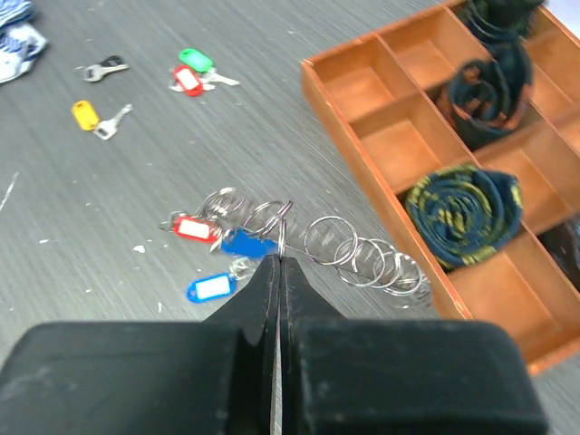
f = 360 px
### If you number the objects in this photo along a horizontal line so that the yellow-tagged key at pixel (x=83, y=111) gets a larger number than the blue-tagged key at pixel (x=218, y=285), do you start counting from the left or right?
right

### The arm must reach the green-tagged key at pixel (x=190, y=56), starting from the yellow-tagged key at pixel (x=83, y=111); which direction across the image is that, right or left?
right

